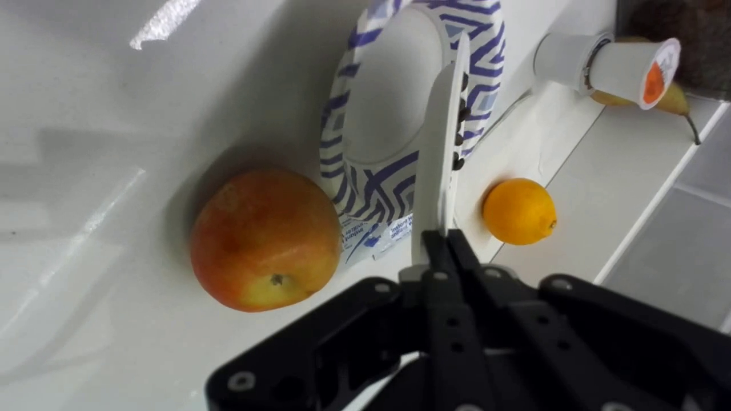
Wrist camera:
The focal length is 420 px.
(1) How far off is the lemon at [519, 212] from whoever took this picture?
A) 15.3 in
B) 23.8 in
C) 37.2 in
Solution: A) 15.3 in
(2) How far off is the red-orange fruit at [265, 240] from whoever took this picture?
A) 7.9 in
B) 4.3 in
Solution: A) 7.9 in
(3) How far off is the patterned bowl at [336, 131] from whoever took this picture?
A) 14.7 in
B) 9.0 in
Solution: B) 9.0 in
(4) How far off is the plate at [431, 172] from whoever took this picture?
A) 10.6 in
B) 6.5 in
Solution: B) 6.5 in
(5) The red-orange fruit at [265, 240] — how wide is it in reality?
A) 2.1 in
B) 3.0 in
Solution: B) 3.0 in
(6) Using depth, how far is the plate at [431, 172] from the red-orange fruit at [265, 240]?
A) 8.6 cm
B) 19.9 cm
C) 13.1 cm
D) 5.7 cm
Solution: A) 8.6 cm
